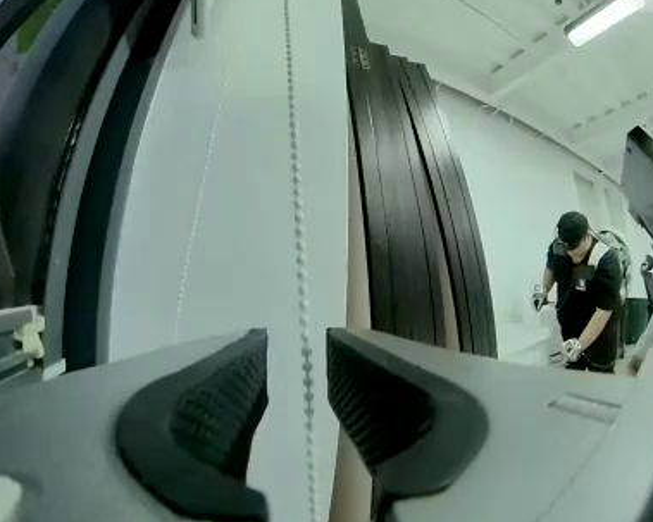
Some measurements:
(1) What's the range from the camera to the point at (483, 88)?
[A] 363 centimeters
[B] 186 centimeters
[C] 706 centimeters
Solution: [B]
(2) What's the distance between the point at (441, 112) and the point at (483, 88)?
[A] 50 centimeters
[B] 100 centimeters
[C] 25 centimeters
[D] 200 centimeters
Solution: [D]
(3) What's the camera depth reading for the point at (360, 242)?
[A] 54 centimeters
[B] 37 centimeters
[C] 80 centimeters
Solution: [B]
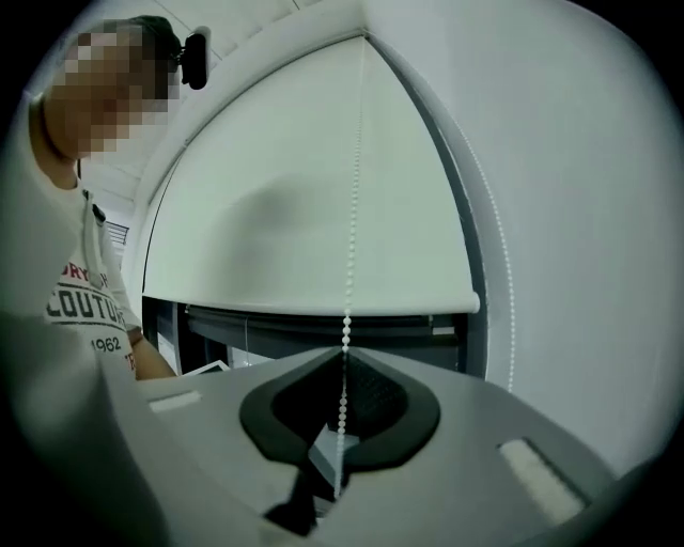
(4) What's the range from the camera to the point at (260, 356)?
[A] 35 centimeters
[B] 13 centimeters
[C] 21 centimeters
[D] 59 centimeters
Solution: [A]
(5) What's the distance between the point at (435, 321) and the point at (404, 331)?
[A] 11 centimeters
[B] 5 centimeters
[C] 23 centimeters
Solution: [B]
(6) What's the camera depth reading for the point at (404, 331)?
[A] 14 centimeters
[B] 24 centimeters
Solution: [B]
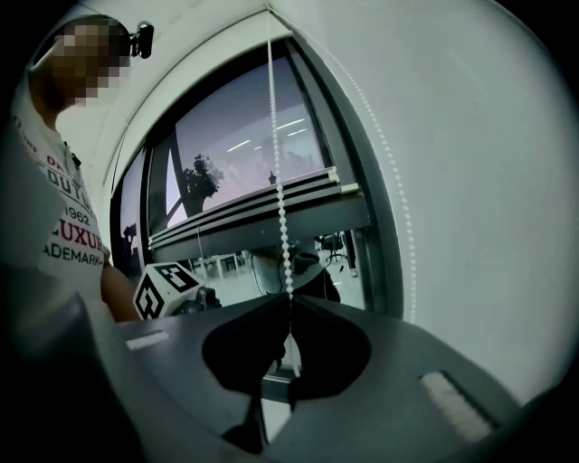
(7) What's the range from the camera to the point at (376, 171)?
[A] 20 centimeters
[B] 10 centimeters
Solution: [A]
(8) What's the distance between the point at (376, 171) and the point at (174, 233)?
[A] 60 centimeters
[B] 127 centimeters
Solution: [A]
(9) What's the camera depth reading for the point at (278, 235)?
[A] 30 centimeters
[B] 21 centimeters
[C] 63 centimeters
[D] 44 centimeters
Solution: [A]
